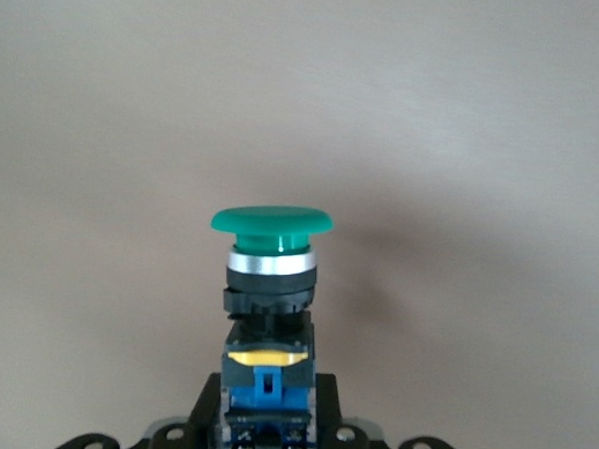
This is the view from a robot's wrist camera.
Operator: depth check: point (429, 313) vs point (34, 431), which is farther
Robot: Point (34, 431).
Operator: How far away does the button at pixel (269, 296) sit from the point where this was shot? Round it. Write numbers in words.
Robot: Fourteen centimetres.
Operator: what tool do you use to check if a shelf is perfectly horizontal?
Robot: a spirit level
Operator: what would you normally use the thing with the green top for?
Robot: it's normally used to start or trigger a machine or circuit.
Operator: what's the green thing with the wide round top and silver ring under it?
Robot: it's a green mushroom-head push button.
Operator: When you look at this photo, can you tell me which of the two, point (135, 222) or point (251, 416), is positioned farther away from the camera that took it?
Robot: Point (135, 222).
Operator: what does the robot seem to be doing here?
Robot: probably going to press the green button
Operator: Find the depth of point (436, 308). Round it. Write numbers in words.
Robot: Twenty-eight centimetres.
